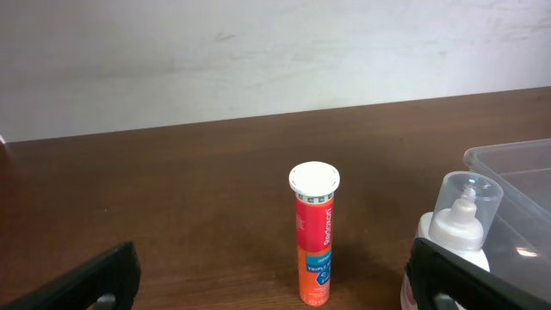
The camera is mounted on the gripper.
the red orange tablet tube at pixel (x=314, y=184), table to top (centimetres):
13.9
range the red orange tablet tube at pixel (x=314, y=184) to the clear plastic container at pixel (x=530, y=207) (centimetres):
16.7
